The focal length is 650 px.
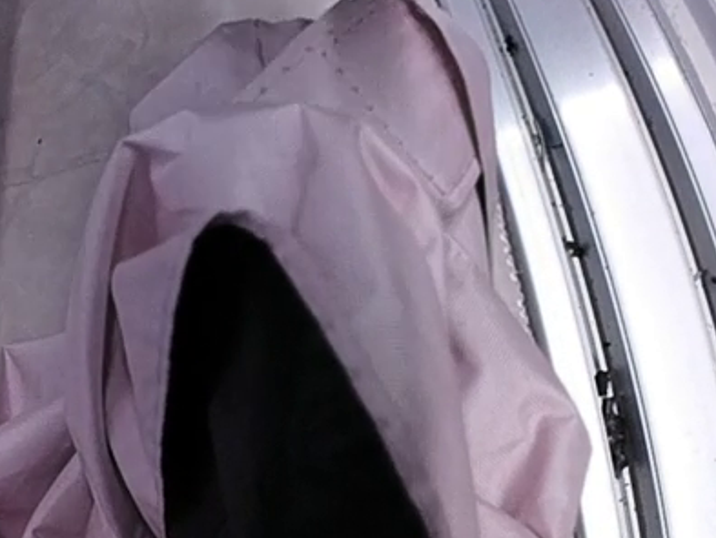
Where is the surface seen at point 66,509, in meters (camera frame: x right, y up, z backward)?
(-0.046, -0.039, -0.090)

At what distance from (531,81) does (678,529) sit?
0.361ft

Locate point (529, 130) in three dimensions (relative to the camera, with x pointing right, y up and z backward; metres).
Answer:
(0.041, 0.033, -0.149)

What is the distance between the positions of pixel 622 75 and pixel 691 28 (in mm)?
29

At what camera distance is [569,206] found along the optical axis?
0.142 meters

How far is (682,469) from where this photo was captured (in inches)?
4.76

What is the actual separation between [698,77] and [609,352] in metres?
0.078

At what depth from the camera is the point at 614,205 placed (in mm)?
141

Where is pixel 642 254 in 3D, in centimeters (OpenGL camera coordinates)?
(6.4, 0.3, -13.7)

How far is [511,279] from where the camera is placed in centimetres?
13.8

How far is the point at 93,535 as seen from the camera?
0.293ft

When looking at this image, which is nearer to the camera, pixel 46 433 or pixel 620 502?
pixel 46 433

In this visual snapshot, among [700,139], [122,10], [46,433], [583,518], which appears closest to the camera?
[46,433]

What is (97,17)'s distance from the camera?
0.569 ft

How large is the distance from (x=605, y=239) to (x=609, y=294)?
0.042 feet

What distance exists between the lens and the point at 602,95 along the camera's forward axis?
0.492 ft

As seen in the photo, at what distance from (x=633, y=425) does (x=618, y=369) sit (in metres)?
0.013

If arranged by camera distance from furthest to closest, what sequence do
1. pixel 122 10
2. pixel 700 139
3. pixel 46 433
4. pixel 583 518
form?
pixel 122 10 > pixel 700 139 > pixel 583 518 > pixel 46 433

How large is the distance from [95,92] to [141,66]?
0.048 ft

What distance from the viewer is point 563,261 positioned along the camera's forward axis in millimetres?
138

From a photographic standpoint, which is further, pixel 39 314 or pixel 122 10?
pixel 122 10

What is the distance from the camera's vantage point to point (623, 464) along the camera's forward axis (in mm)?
124

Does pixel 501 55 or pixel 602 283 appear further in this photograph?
pixel 501 55
